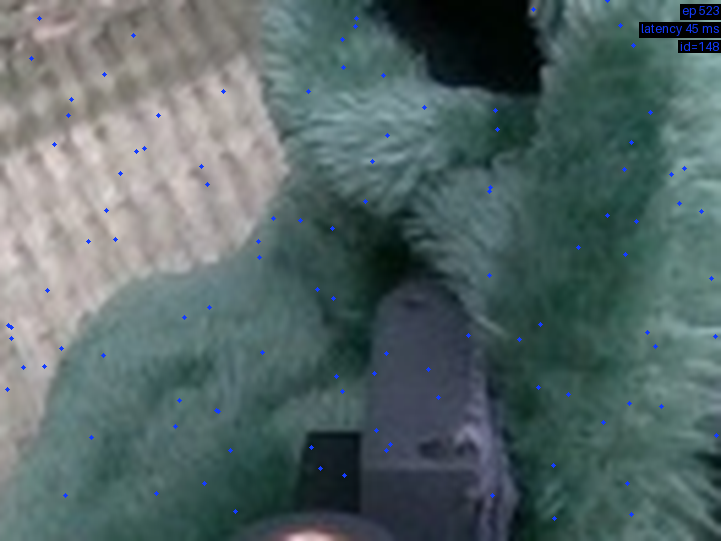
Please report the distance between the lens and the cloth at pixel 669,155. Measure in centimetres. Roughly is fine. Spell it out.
nine centimetres
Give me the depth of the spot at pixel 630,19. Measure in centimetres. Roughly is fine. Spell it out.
nine centimetres
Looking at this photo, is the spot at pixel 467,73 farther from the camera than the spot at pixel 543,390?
yes
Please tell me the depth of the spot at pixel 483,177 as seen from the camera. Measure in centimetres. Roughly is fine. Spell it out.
eleven centimetres
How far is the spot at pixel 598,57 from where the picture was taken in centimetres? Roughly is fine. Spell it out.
nine centimetres
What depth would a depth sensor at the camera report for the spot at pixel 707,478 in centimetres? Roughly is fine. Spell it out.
eight centimetres
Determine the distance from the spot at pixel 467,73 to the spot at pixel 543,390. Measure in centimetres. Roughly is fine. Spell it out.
five centimetres
